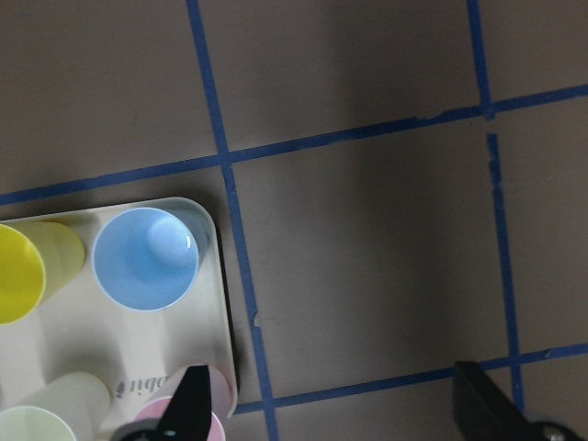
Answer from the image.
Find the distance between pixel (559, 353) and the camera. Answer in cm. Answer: 41.2
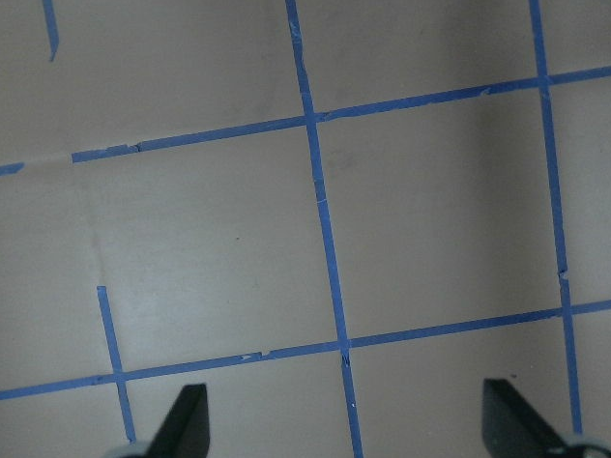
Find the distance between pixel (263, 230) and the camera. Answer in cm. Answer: 47.1
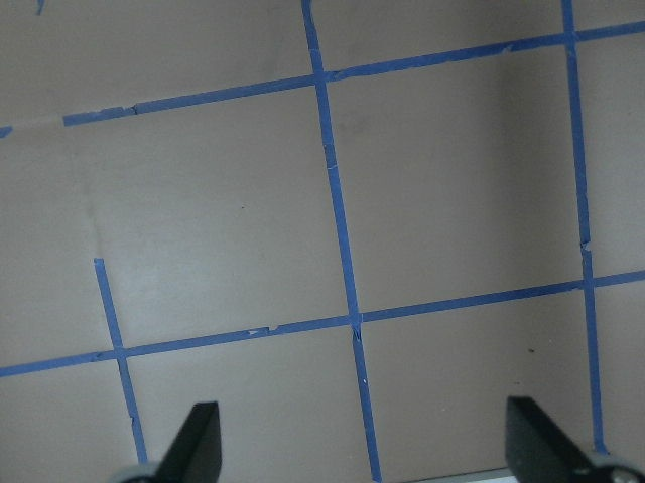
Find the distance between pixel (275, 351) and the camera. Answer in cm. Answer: 48.5
